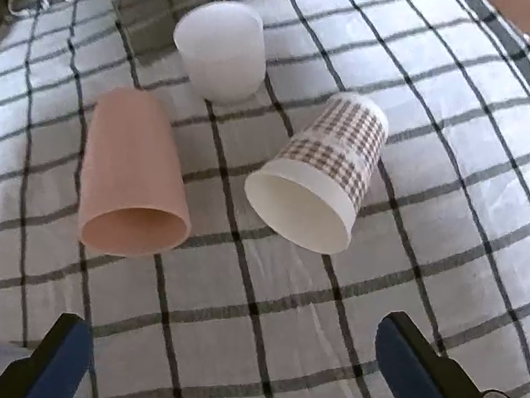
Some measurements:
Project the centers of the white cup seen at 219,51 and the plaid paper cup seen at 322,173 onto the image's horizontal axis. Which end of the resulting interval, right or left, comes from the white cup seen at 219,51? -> left
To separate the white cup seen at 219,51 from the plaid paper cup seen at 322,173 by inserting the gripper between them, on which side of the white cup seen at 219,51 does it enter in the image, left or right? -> right
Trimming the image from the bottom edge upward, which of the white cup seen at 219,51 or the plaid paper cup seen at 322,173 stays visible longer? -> the white cup
